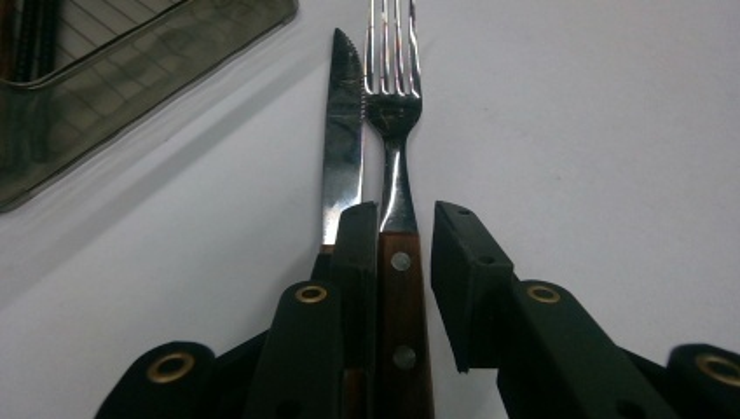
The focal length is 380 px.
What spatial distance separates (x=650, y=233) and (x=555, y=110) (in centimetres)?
5.8

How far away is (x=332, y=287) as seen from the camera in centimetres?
6.9

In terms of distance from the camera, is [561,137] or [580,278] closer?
[580,278]

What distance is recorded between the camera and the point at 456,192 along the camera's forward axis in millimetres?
135

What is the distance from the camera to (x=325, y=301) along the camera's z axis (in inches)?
2.58

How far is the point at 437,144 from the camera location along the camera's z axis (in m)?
0.14

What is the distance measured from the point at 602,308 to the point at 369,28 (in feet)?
0.47

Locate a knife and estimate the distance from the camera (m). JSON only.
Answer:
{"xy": [344, 131], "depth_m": 0.144}

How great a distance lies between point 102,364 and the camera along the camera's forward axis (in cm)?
10.8

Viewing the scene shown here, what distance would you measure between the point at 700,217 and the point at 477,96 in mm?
90

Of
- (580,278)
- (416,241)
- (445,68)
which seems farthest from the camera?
(445,68)

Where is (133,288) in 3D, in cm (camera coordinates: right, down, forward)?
(-7.4, 2.5, 11.8)

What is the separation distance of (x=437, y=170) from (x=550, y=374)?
0.10 metres

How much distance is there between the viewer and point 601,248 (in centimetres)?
12.5

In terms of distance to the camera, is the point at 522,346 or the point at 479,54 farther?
the point at 479,54

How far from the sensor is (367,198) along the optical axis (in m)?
0.13

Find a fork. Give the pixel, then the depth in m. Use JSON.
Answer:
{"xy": [397, 114], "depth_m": 0.148}

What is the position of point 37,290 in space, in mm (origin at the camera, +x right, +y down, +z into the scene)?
(-104, 26, 118)

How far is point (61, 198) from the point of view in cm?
13.3
